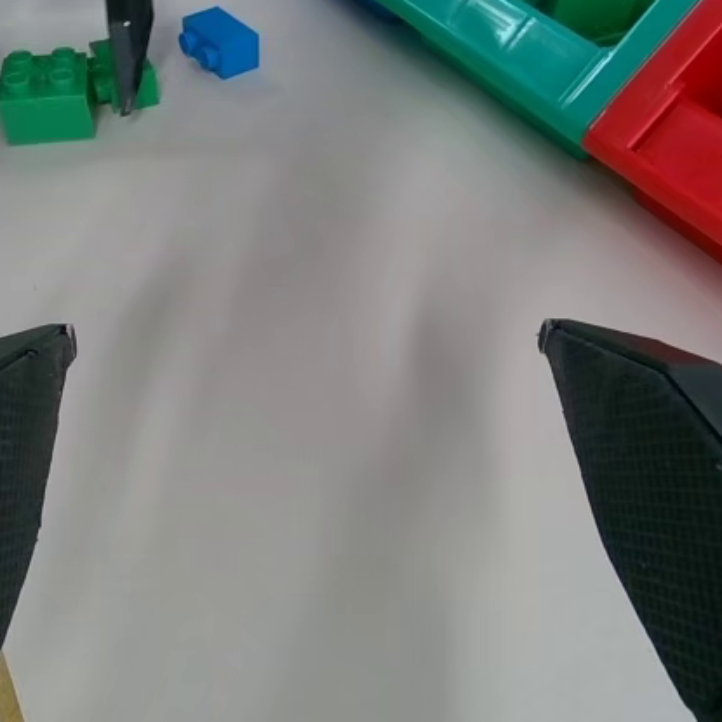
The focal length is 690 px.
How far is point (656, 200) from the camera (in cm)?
20.5
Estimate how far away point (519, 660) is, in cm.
13.6
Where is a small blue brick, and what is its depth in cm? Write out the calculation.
Location: (218, 44)
Opposite edges: (183, 18), (256, 68)
Apparent size = √((256 − 183)² + (68 − 18)²) = 88 px
Real size ≈ 3.6 cm
Depth = focal length × real size / apparent size = 690 × 3.6 / 88 = 28.2 cm
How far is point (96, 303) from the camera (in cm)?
19.9
